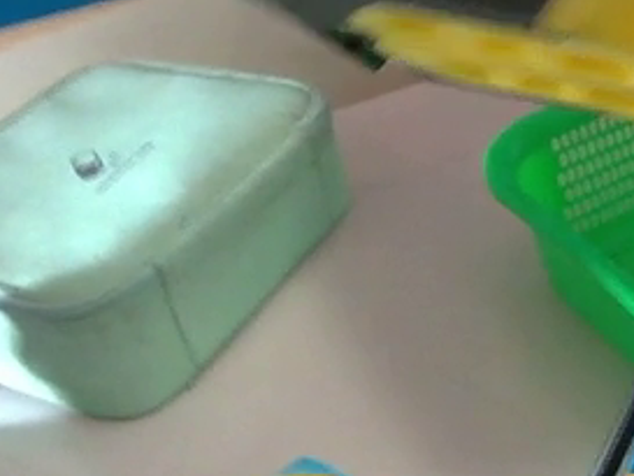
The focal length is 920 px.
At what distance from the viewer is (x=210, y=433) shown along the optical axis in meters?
0.53

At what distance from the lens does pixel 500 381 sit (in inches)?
20.06

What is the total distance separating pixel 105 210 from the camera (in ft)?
1.88

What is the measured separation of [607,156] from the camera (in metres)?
0.56

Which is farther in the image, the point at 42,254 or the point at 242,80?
the point at 242,80

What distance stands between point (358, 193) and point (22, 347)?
264 millimetres

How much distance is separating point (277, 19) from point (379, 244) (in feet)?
0.89

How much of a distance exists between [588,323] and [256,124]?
0.834 ft

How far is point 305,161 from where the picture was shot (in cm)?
61.3

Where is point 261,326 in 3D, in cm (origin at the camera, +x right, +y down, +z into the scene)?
(-3.3, 5.5, 59.4)

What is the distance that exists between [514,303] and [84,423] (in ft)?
0.86

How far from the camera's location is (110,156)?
0.63m

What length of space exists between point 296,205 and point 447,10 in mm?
512

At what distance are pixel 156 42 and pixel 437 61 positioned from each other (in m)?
0.69

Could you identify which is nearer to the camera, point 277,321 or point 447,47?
point 447,47

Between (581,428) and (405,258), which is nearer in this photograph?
(581,428)

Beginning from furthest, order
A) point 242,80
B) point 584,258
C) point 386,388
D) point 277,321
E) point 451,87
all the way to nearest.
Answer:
point 451,87, point 242,80, point 277,321, point 386,388, point 584,258

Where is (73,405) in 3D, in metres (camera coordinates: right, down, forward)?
(-0.137, 0.095, 0.557)

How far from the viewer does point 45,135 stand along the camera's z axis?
2.199ft

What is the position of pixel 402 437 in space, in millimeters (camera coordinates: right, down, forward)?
(47, 107, 493)

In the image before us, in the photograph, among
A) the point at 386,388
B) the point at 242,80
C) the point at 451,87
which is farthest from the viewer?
the point at 451,87

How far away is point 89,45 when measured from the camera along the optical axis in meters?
0.77

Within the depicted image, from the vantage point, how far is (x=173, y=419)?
54.4 cm
